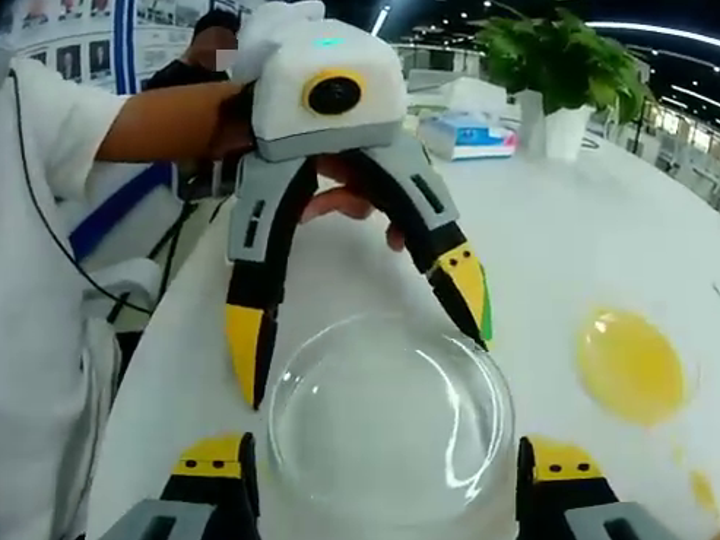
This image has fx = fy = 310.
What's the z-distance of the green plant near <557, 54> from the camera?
34.1 cm

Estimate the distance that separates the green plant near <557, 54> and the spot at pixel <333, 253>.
49.5 cm

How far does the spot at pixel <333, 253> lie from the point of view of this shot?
23.6 cm

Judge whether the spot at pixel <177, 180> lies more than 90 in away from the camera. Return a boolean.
False

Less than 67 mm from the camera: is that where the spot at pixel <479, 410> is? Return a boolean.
False

